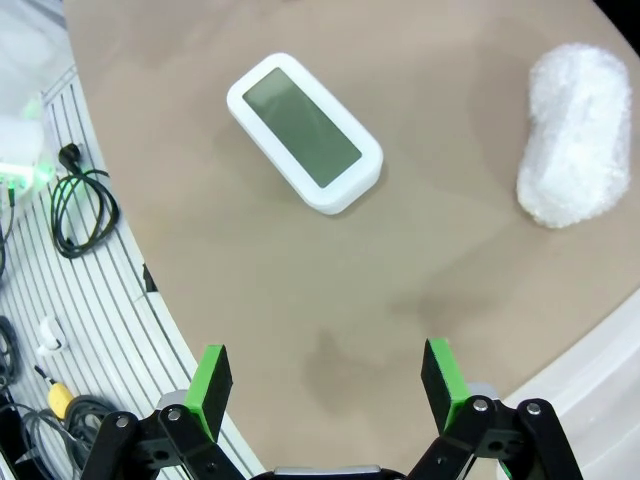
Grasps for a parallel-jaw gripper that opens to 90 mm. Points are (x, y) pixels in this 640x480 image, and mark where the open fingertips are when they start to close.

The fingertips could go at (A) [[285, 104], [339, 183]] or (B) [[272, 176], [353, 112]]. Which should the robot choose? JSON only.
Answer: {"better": "B", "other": "too_narrow"}

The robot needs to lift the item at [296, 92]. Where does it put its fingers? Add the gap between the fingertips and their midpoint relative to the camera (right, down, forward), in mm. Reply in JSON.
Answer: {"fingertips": [[266, 170], [346, 103]], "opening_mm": 90, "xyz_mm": [-12, -95, 302]}

